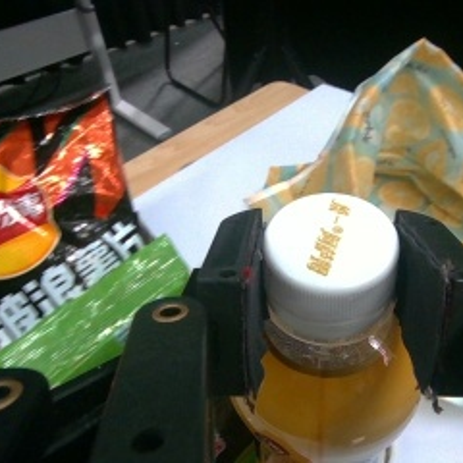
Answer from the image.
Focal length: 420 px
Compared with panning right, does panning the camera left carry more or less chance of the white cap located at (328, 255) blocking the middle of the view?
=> less
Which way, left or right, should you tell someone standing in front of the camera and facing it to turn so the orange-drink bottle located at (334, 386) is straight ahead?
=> left
